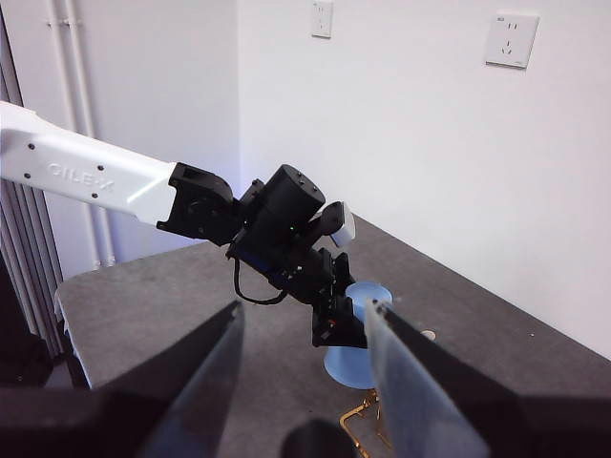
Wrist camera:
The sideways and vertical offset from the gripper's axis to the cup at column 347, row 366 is 4.2cm to the right and 27.1cm down.
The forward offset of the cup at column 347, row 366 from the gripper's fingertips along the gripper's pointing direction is 31.7cm.
